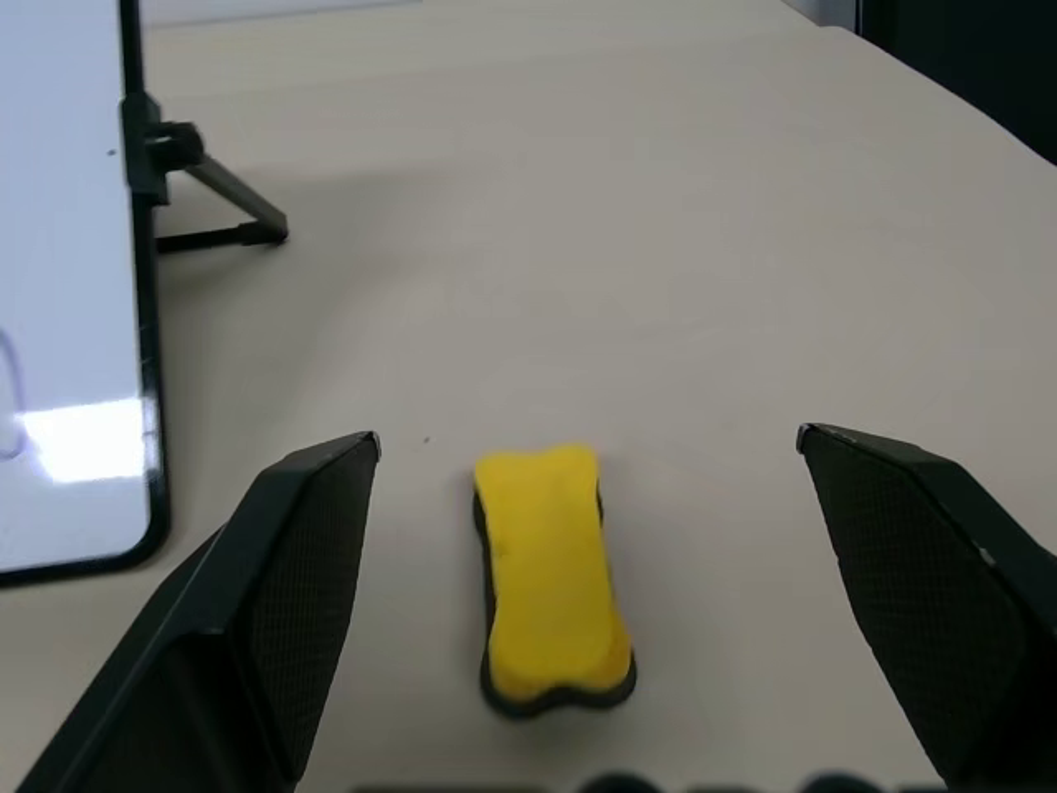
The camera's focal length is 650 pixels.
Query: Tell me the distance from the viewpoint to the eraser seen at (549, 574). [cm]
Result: 17.0
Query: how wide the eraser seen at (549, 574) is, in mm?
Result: 33
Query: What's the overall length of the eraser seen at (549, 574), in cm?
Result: 7.0
